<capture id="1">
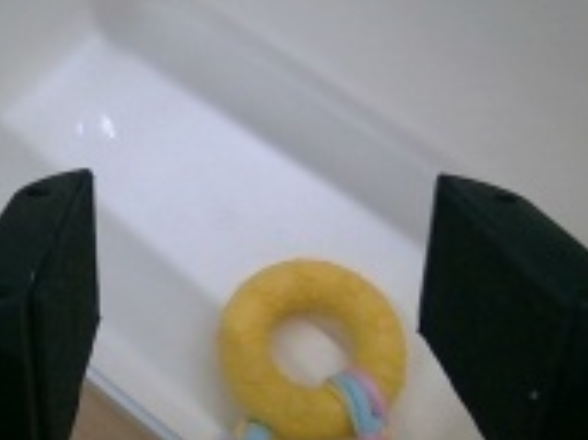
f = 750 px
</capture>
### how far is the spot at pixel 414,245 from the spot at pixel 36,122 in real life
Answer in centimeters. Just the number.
18.0

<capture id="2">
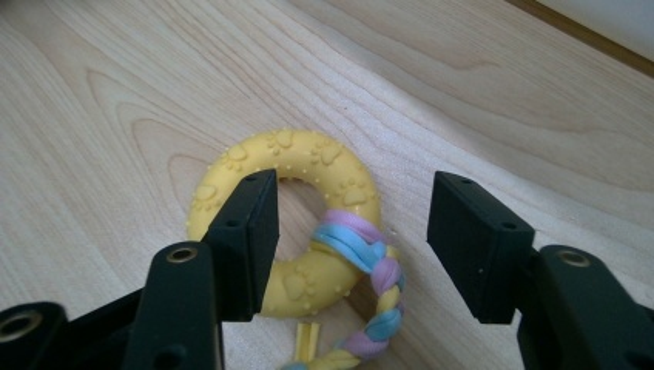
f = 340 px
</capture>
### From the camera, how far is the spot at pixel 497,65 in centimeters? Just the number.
14.9

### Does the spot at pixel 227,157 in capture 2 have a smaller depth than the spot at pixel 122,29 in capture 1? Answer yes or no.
Yes

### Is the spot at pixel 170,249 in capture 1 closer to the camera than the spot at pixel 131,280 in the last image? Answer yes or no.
No

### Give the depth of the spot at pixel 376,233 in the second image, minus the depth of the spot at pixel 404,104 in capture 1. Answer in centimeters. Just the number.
-21.4

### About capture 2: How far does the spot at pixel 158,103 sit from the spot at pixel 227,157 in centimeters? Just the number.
6.5

